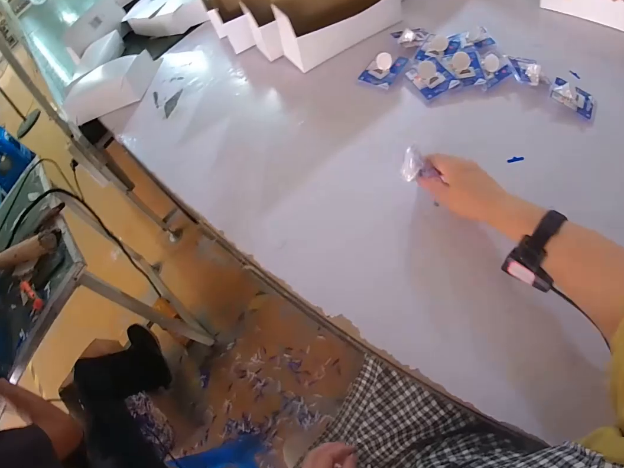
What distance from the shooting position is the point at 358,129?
0.622 metres

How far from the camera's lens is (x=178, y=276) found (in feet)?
4.662

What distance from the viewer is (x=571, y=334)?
36.2cm

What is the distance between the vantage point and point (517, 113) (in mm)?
530

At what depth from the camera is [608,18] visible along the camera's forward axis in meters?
0.528

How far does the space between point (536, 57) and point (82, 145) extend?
120.5cm

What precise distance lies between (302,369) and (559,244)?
3.246 ft

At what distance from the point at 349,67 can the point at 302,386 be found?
0.963 m

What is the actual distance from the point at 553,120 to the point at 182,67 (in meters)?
0.925

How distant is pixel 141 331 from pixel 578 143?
54.78 inches

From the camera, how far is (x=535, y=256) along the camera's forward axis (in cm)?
33.9

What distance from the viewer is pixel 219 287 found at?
1.371 m

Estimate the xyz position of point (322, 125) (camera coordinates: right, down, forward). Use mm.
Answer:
(17, -199, 650)

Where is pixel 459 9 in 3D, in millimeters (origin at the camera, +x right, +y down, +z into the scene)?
(344, -538, 698)

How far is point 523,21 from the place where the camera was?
628 mm

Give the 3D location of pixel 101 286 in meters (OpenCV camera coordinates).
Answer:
(-0.514, 0.140, 0.770)

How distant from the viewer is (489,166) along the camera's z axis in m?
0.514
